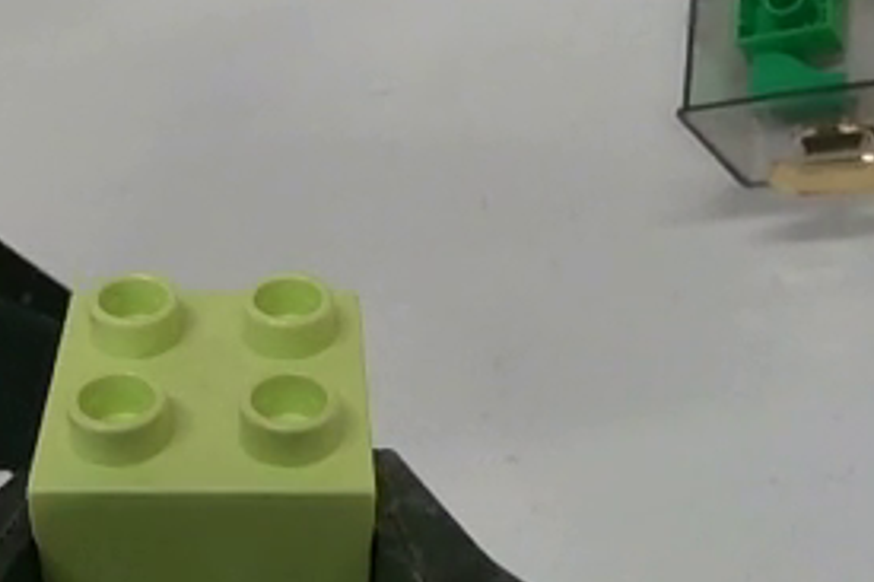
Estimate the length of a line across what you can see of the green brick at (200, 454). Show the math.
Real span ≈ 3.1 cm
Edge pixels: (36, 454), (370, 454)
Apparent span = 370 − 36 = 334 px
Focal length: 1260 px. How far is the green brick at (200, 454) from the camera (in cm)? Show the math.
Depth = focal length × real span ÷ apparent span = 1260 × 3.1 ÷ 334 = 11.7 cm
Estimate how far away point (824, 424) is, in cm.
39.5
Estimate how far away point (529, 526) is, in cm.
44.8
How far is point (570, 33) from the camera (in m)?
0.49
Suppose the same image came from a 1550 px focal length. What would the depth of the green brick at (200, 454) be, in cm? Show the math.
Depth = focal length × real span ÷ apparent span = 1550 × 3.1 ÷ 334 = 14.4 cm
